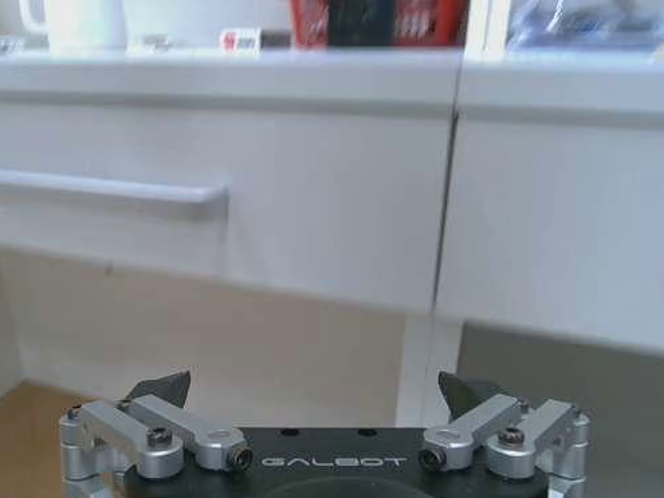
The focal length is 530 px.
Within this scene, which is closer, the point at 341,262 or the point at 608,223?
the point at 608,223

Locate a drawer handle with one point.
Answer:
[93, 187]

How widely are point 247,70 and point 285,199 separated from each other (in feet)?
0.272

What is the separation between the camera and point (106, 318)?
103.3 cm

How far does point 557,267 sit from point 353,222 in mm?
122

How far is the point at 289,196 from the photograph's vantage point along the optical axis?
34.3 cm

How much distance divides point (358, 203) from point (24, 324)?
1.060 metres

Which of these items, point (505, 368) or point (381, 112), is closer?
point (381, 112)

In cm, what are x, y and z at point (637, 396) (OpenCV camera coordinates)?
(46.4, 22.6, 82.8)

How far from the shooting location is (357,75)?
30.5cm

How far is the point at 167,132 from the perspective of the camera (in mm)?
355

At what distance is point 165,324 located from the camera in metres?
1.002

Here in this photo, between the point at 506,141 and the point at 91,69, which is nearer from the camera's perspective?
the point at 506,141

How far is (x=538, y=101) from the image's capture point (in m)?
0.286

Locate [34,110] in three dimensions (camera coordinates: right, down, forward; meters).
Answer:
(-0.228, -0.106, 0.385)

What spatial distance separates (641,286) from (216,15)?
2.532 feet

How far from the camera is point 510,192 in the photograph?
30.9cm

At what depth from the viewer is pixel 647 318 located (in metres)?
0.310
